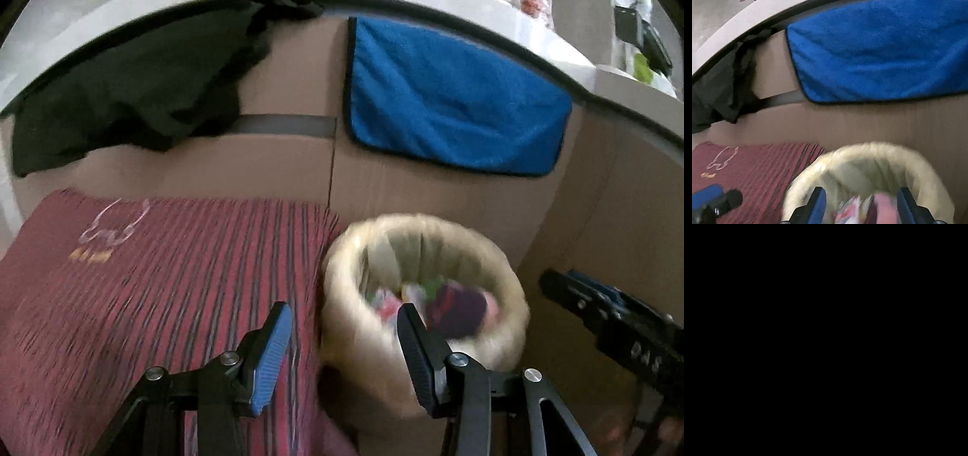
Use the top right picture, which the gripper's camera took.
Query: What's the distance to the lined bin at (x=871, y=152) from the camera position in inches?
Result: Around 12.2in
Query: The point at (x=747, y=41) — depth in inches?
Result: Around 12.5in
Query: depth from camera for the point at (x=931, y=44)
Measure in inches.
Result: Around 8.8in
Query: does the point at (x=802, y=107) sit further than 29in away from the lens
(yes/no)
Result: No
Query: depth from camera for the point at (x=880, y=170)
Measure in inches.
Result: Around 12.0in
Query: Can you see whether the point at (x=851, y=46) or the point at (x=791, y=206) is farther from the camera?
Result: The point at (x=851, y=46)
Query: Give me the depth of the point at (x=933, y=205). Measure in inches.
Result: Around 6.3in
Query: How much is the distance from the point at (x=802, y=107) to the lined bin at (x=871, y=152) in inches?
Result: Around 6.5in
